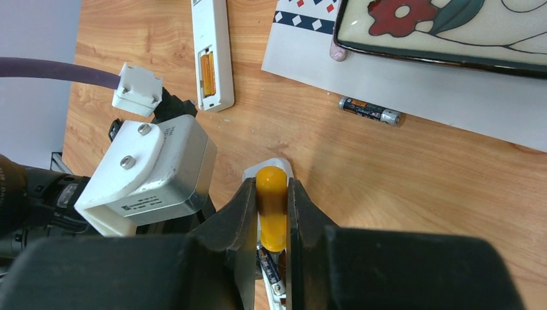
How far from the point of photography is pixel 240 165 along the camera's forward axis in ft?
0.897

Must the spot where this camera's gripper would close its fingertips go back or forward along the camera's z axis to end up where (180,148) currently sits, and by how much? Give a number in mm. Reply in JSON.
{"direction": "back", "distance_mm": 35}

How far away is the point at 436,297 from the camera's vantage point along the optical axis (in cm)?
3.0

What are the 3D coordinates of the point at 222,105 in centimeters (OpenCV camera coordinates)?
(-4.7, -4.7, 27.2)

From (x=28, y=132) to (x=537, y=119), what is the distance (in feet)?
2.716

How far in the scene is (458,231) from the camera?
161 mm

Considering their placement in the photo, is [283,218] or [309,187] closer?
[283,218]

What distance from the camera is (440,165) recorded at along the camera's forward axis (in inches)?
6.57

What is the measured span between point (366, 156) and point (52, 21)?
710 mm

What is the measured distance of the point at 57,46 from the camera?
59.6 cm

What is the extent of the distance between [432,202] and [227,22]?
0.253 metres

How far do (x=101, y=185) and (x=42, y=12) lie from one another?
0.676 m

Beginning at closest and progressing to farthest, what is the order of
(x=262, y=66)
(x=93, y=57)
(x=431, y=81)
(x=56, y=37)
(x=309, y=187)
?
(x=431, y=81) < (x=309, y=187) < (x=262, y=66) < (x=93, y=57) < (x=56, y=37)

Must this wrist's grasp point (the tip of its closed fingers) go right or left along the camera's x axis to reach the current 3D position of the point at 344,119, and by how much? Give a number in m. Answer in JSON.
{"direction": "right", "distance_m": 0.061}

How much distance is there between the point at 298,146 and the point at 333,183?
0.043 metres

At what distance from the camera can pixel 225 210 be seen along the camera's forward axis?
0.100 meters

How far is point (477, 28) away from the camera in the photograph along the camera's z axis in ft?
0.468

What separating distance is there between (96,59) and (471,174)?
60.0cm

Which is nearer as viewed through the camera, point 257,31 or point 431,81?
point 431,81

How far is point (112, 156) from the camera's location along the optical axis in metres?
0.119

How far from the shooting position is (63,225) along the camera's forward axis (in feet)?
0.522

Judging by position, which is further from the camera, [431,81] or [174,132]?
[431,81]

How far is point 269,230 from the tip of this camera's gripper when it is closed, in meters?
0.024

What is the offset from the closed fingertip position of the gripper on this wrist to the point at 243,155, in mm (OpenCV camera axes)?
(-21, -16, 122)

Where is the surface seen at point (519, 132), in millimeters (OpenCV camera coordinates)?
(127, -11, 140)

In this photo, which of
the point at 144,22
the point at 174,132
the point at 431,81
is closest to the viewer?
the point at 174,132

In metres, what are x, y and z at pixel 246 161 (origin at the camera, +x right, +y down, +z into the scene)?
(-0.024, 0.008, 0.269)
